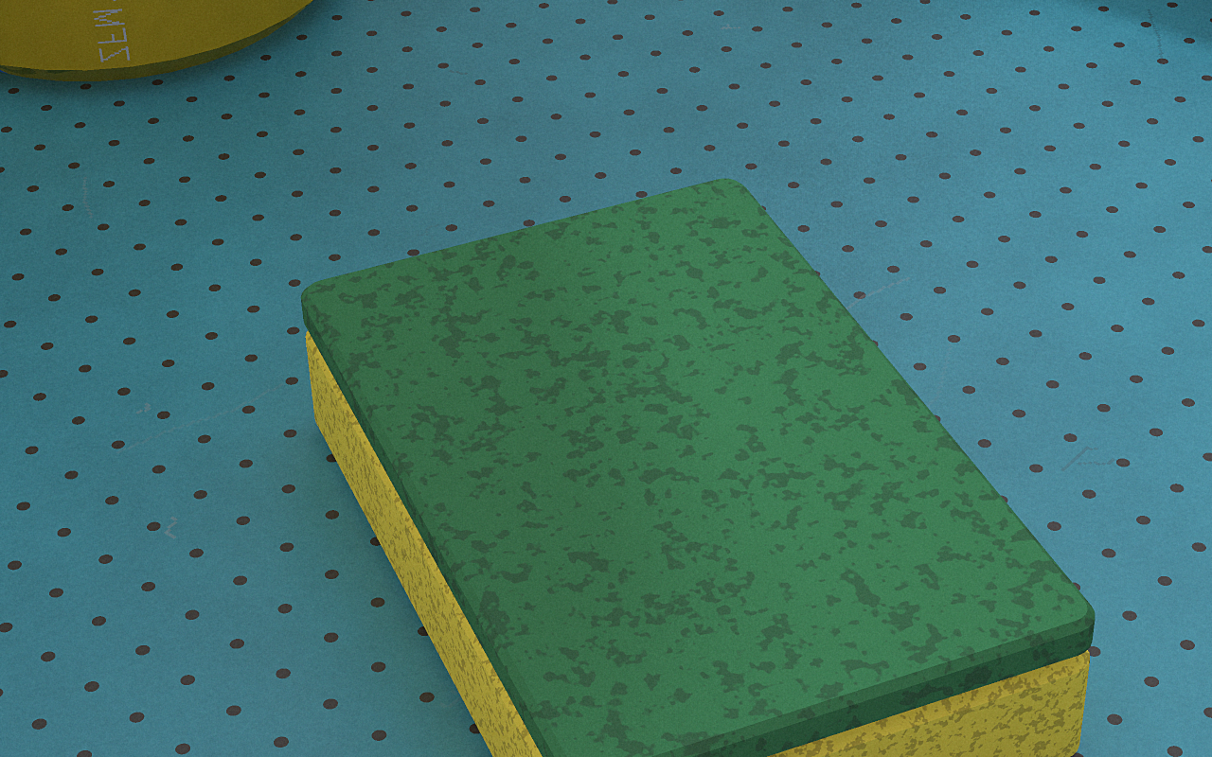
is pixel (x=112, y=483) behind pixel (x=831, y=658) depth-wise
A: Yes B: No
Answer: A
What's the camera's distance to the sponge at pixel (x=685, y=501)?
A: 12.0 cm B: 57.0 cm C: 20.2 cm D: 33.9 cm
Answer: D
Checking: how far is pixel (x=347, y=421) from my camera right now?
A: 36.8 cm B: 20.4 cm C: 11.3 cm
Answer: A
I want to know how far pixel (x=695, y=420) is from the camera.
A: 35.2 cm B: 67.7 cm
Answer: A
